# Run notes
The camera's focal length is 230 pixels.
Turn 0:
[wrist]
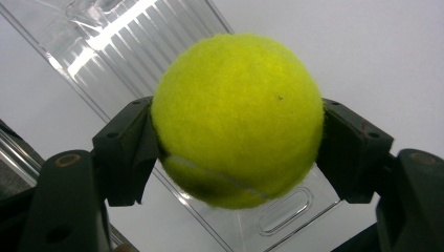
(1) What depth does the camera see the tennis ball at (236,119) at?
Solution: 73 millimeters
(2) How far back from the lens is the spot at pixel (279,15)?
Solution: 201 millimeters
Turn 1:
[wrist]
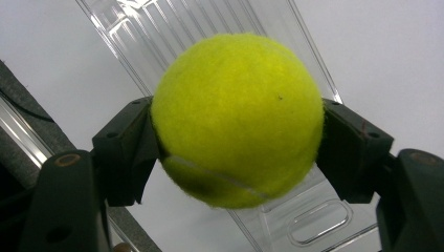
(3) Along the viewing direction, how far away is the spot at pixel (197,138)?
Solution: 77 millimeters
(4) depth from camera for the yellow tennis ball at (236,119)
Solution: 74 millimeters
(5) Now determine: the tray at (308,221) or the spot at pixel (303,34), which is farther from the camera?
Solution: the tray at (308,221)
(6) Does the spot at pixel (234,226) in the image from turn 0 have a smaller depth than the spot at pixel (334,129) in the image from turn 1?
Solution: no
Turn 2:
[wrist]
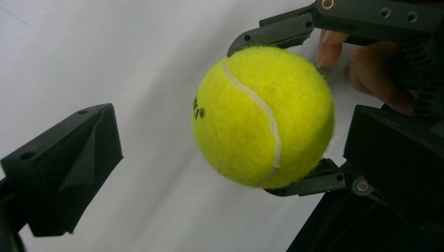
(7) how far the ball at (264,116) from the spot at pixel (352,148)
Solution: 35 millimeters
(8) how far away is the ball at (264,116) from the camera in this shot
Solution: 84 millimeters
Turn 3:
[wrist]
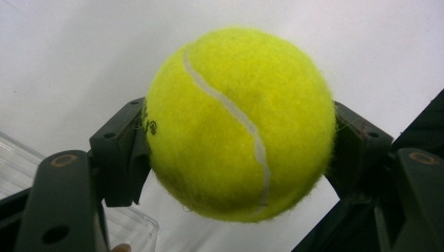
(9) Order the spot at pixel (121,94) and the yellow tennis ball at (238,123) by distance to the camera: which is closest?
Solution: the yellow tennis ball at (238,123)
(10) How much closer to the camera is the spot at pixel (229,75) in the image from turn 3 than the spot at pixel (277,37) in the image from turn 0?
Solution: 134 millimeters
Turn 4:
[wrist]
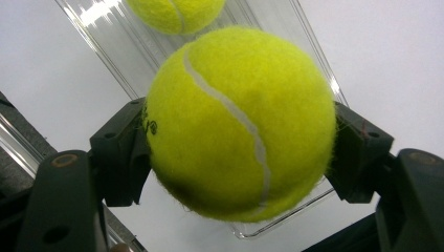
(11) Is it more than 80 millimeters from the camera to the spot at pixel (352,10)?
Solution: yes
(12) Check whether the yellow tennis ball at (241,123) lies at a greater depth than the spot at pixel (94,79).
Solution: no
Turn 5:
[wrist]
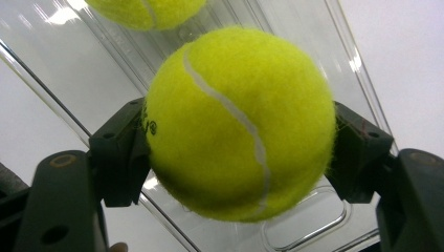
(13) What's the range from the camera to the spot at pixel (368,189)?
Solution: 80 millimeters
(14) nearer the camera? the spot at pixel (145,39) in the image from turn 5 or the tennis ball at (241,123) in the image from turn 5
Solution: the tennis ball at (241,123) in the image from turn 5
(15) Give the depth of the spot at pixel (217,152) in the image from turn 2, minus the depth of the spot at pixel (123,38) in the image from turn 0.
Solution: -104 millimeters
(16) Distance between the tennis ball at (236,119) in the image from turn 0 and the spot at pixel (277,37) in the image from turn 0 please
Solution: 160 millimeters
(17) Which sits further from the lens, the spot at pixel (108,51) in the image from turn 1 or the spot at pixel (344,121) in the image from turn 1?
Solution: the spot at pixel (108,51) in the image from turn 1
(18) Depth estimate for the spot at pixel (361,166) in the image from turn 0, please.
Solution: 77 millimeters
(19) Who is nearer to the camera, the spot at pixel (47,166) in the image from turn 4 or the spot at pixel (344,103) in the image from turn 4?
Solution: the spot at pixel (47,166) in the image from turn 4
